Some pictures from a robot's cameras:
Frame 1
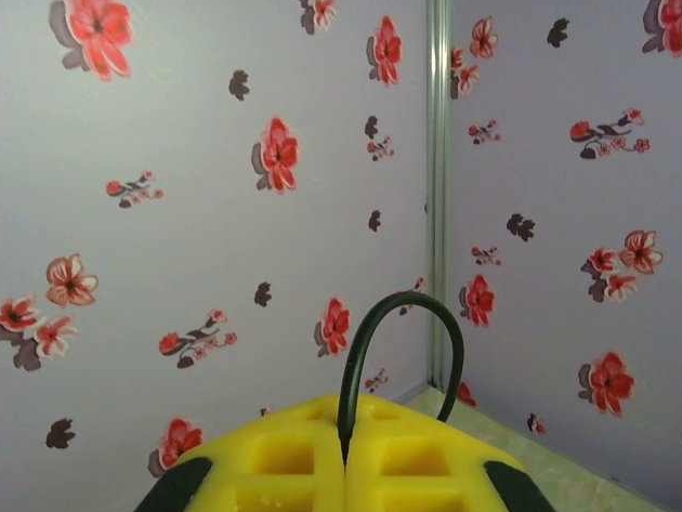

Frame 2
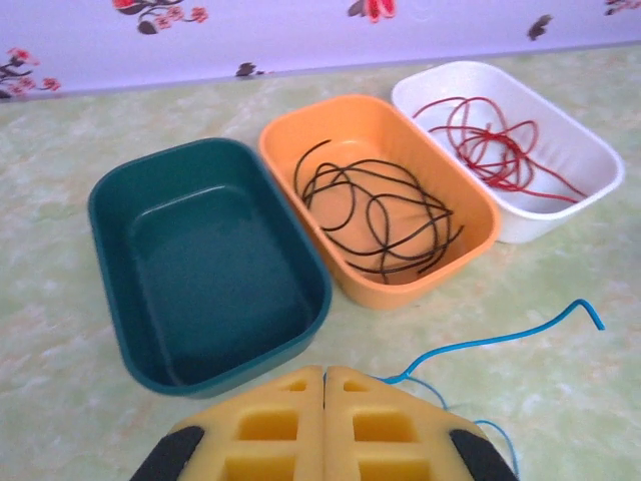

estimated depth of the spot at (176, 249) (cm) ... 40
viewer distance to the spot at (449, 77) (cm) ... 50
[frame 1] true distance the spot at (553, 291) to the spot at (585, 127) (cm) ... 29
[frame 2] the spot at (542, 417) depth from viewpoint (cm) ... 32
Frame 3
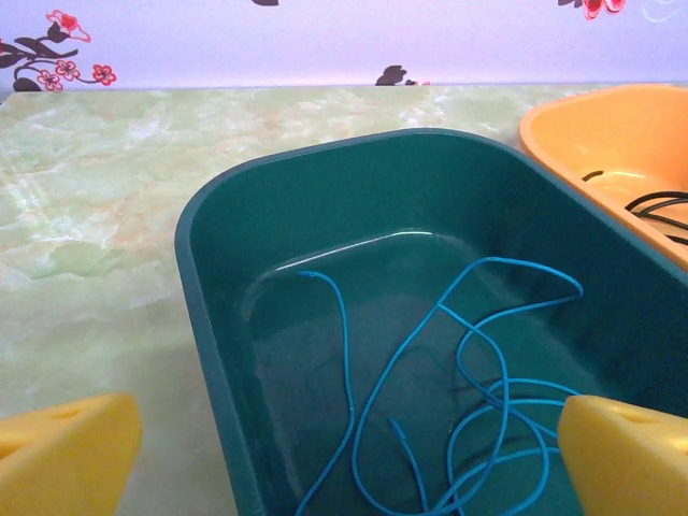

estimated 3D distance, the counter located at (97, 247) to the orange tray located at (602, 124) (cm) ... 32
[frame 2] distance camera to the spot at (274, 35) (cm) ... 58
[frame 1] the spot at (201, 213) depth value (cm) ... 62
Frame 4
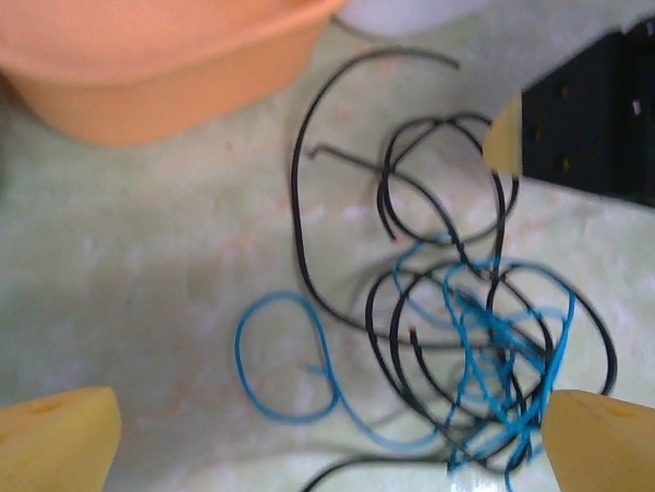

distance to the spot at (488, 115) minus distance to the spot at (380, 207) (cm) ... 4
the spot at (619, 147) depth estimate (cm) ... 14
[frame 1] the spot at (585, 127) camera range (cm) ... 68
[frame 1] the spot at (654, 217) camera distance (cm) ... 64
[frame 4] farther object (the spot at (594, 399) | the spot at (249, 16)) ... spot at (249, 16)
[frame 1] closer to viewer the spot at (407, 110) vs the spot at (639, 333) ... spot at (639, 333)
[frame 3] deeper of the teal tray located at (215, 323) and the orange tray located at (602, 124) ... orange tray
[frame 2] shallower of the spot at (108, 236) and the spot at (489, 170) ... spot at (108, 236)
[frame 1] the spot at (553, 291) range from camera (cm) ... 78
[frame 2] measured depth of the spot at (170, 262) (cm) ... 39
